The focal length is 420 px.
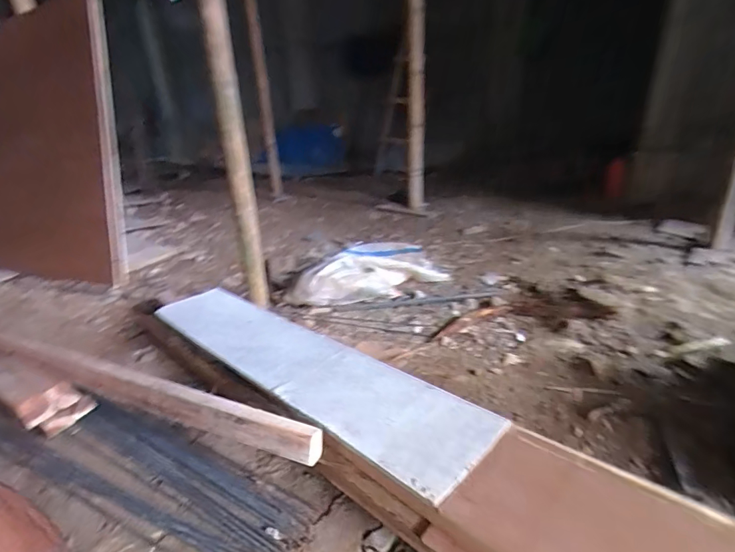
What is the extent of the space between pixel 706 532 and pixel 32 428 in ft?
4.423

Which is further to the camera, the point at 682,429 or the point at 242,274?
the point at 242,274

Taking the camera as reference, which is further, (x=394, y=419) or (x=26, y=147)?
(x=26, y=147)

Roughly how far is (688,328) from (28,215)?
2.675 meters

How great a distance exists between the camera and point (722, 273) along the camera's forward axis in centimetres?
155.0

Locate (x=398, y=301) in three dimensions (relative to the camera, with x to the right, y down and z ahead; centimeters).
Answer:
(11.8, 9.8, 160.2)

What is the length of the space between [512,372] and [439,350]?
24.5 cm

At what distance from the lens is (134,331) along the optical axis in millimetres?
1601

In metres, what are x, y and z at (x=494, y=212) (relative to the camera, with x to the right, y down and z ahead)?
(0.730, -0.364, 2.402)

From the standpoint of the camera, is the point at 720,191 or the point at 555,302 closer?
the point at 555,302

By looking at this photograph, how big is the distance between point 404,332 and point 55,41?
180.1cm

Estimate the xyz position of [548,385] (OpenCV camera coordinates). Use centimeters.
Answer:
(48.7, 29.4, 112.7)

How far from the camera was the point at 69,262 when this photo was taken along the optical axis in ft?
6.263

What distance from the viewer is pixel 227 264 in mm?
2062

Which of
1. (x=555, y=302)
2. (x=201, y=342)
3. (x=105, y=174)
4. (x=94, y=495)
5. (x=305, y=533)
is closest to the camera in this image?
(x=305, y=533)

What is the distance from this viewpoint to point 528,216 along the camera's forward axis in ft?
7.594

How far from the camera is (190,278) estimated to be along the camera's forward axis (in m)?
2.019

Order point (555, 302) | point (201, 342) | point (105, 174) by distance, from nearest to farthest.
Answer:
point (201, 342) < point (555, 302) < point (105, 174)

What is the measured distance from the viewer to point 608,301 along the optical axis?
135.2cm

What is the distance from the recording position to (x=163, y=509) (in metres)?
0.856

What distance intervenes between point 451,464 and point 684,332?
0.879 metres

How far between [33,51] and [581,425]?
7.906 ft

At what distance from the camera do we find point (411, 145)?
232.5cm
